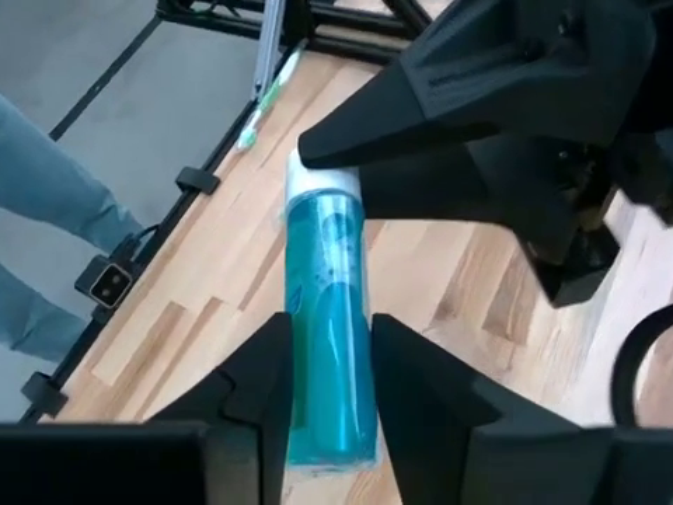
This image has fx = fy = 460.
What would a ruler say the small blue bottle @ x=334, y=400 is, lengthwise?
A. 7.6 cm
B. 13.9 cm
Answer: A. 7.6 cm
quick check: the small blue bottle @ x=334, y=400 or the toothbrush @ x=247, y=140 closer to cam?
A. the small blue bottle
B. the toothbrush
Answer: A. the small blue bottle
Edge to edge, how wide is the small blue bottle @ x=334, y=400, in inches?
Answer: 0.8 in
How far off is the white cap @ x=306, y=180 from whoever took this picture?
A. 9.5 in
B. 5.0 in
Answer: B. 5.0 in
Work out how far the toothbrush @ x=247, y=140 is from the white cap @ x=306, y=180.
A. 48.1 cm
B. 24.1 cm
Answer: A. 48.1 cm
